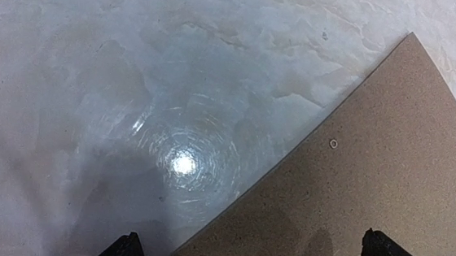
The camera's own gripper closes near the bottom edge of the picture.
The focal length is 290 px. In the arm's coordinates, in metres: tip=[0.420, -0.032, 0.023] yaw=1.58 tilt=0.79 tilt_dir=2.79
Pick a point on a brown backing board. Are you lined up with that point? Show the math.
Brown backing board: pixel (406, 175)
Spot straight below the gripper: (239, 245)
Error right in the image ≈ 0.098 m
Error up in the image ≈ 0.025 m
Image right, in the arm's axes = (cos(yaw), sin(yaw)) = (cos(1.58), sin(1.58)) = (-0.009, 1.000)
Image up, in the arm's axes = (-sin(yaw), cos(yaw)) = (-1.000, -0.009)
Move = error right × image right + error up × image up = 0.098 × (-0.009, 1.000) + 0.025 × (-1.000, -0.009) = (-0.026, 0.098) m
Target = tip + move = (0.420, -0.032) + (-0.026, 0.098) = (0.394, 0.066) m
Distance to move = √((-0.026)² + 0.098²) = 0.101 m
Lined up (within 0.02 m)? 0.101 ≥ 0.02, so no
